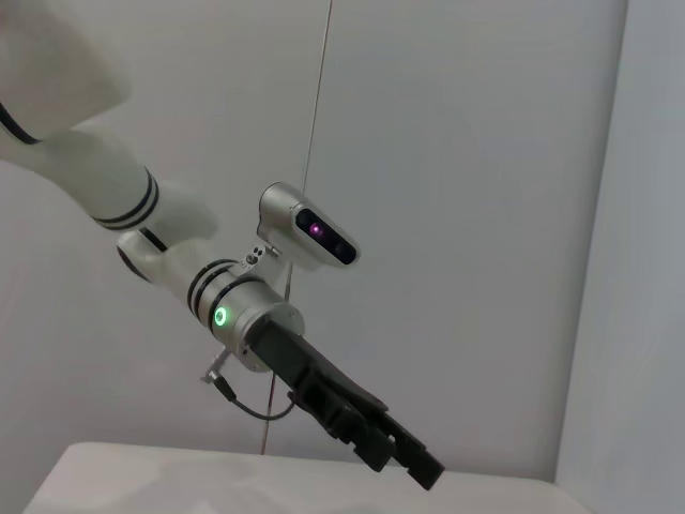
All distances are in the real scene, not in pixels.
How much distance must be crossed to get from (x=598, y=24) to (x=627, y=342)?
400mm

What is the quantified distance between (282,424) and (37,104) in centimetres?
52.7

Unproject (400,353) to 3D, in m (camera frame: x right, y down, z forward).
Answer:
(0.065, 0.120, 0.822)

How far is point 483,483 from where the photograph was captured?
81.0cm

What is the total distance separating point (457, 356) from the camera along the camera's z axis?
83.1cm

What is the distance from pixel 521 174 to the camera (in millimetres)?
828

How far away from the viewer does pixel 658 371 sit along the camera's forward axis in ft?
2.302

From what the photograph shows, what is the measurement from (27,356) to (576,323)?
679mm

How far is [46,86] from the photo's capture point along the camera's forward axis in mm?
381

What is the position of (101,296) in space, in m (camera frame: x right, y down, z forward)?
(-0.296, 0.044, 0.776)

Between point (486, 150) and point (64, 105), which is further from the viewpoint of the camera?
point (486, 150)

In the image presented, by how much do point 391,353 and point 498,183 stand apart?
256 millimetres

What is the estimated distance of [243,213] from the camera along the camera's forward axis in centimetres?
78.7

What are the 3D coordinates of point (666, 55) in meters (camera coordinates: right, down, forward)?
(0.365, -0.236, 0.755)

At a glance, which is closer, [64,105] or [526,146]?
[64,105]

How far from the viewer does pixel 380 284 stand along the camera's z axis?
2.672 feet

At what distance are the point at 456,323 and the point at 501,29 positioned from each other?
0.373 metres

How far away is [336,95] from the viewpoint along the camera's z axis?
2.602 ft

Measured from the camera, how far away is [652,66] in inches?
30.48

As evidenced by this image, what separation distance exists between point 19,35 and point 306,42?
462 millimetres

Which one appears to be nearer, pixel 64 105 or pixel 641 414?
pixel 64 105
